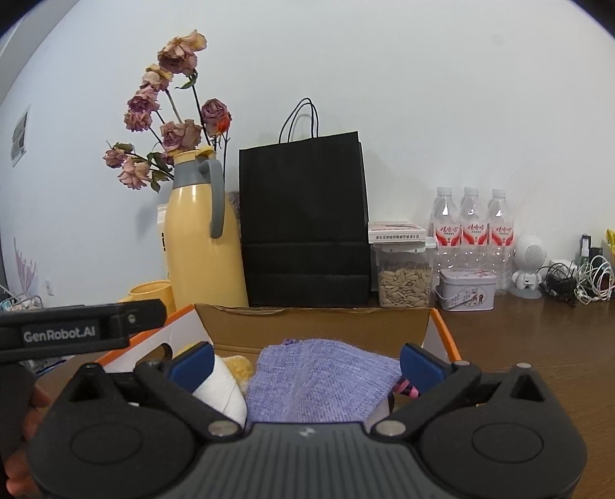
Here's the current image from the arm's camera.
Please give distance of the spot at [517, 300] from the spot at [408, 413].
(A) 0.57 meters
(B) 0.34 meters
(C) 0.20 meters
A
Check if the spot at [366, 122] is closer to camera than the spot at [98, 141].
(A) No
(B) Yes
B
What's the z-distance of the spot at [408, 413] from the camera?
(A) 0.13 meters
(B) 0.06 meters
(C) 0.28 meters
(D) 0.60 meters
B
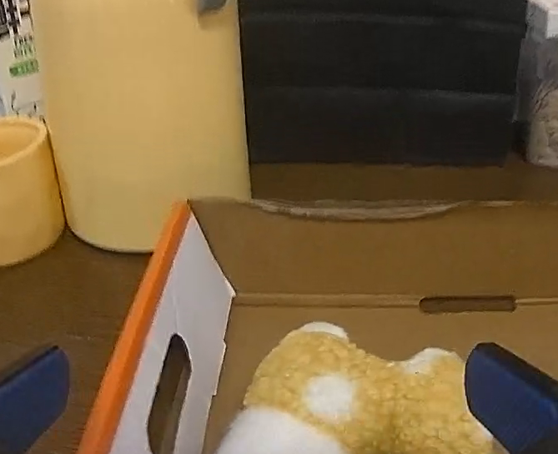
Please give distance of the spot at [8, 320] from the spot at [186, 44].
(A) 0.38 meters
(B) 0.20 meters
B
Check if the spot at [238, 61] is closer to camera than the spot at [446, 171].
(A) Yes
(B) No
A
What's the z-distance of the spot at [8, 320] from the camera?
(A) 0.36 meters
(B) 0.68 meters
(C) 0.19 meters
A
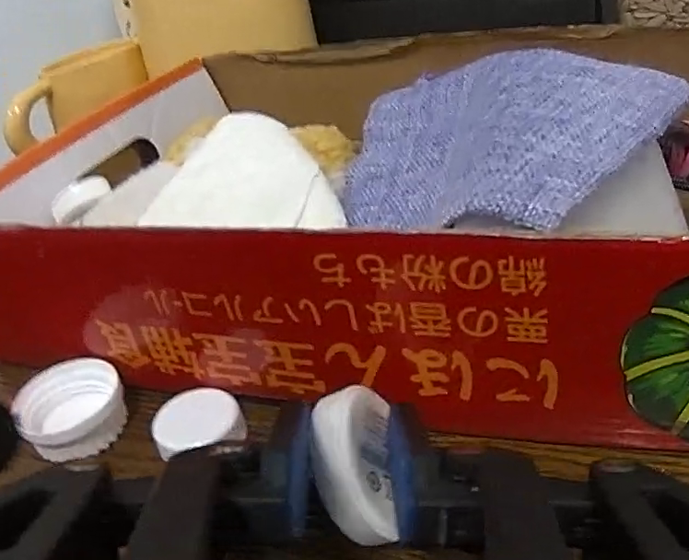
Please give distance of the spot at [541, 451] from the spot at [430, 147].
(A) 0.08 meters
(B) 0.05 meters
(C) 0.03 meters
(D) 0.12 meters
D
Check if the spot at [266, 82] is closer to camera than the spot at [405, 455].
(A) No
(B) Yes
A
What's the z-distance of the spot at [494, 22] from the camera?
(A) 0.37 meters
(B) 0.52 meters
B
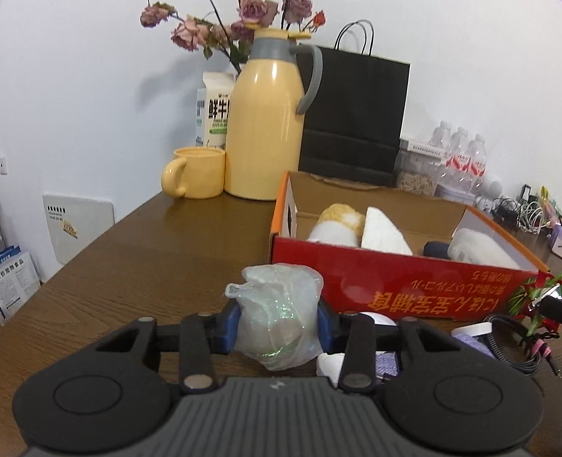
Please give distance of the spot at [356, 65] from the spot at [101, 168].
(A) 0.54 meters
(B) 1.22 meters
(C) 0.81 meters
C
Check if the spot at [144, 40] is closer to camera than the spot at [356, 65].
(A) No
(B) Yes
A
What's the z-distance of the spot at [325, 26] from the camera?
(A) 0.28 meters
(B) 2.16 meters
(C) 1.09 meters
(D) 0.55 meters
D
